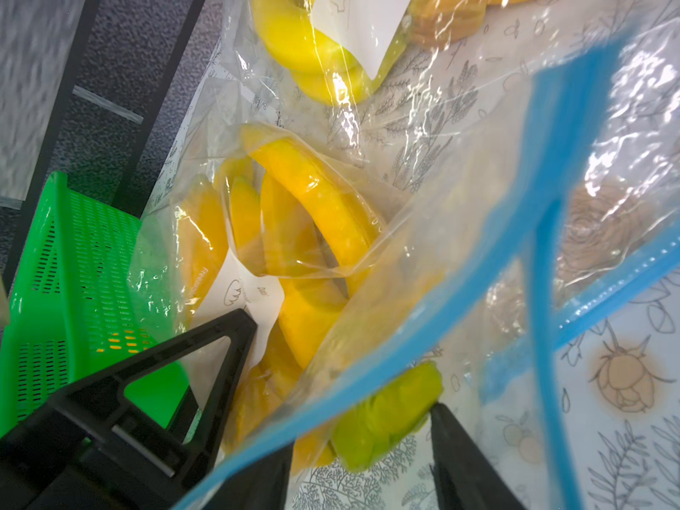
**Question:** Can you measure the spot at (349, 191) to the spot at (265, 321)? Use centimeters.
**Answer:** 8 cm

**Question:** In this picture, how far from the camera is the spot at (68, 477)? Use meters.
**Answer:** 0.10 m

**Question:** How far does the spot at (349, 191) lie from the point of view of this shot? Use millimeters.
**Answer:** 163 mm

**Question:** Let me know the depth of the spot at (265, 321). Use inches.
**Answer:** 6 in

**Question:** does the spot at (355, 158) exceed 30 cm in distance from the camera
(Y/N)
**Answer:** N

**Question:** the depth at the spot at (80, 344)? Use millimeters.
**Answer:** 218 mm

